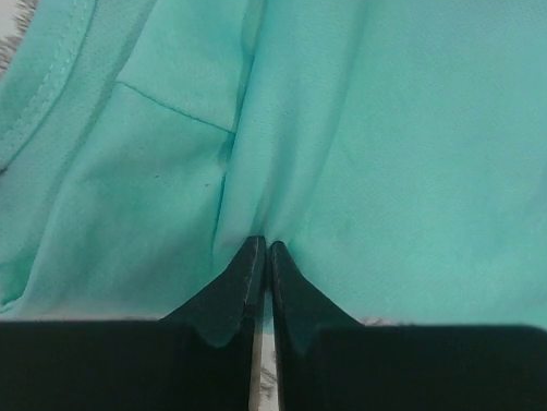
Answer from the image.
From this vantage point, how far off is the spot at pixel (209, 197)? In this image, the depth of the spot at pixel (209, 197) is roughly 0.150m.
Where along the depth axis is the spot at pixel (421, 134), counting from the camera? As far as I can tell, the spot at pixel (421, 134) is 0.160m from the camera.
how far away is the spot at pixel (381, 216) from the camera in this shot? Along the camera's viewing axis, the spot at pixel (381, 216) is 0.164m out.
